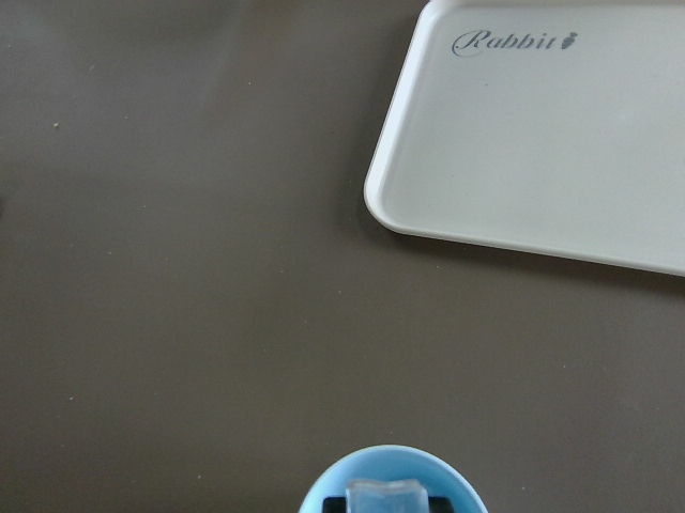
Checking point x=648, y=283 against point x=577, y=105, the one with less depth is point x=648, y=283.
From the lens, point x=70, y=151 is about 45.0 centimetres away.
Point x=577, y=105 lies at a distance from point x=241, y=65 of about 27.8 centimetres.
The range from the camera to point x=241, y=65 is 43.8 centimetres.
